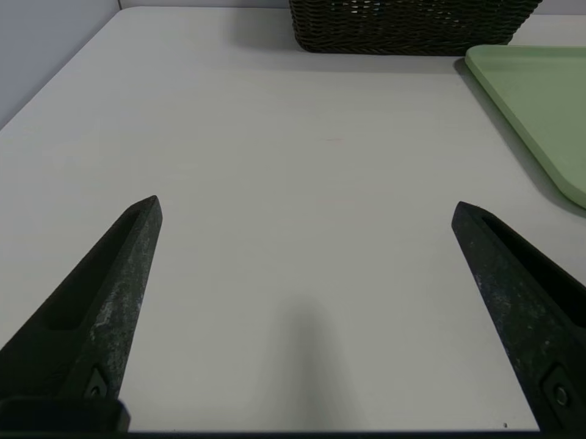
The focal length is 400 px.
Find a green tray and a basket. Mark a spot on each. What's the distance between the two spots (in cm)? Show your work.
Green tray: pixel (578, 96), depth ≈ 36.4 cm
Basket: pixel (340, 26), depth ≈ 41.3 cm
Difference in the image plane ≈ 23.3 cm
Depth difference = 41.3 − 36.4 = 4.9 cm
Total distance = √(difference in the image plane² + depth difference²) = √(23.3² + 4.9²) = 23.8 cm
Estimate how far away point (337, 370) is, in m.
0.178
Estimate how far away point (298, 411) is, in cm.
16.5
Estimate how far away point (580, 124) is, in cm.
32.8
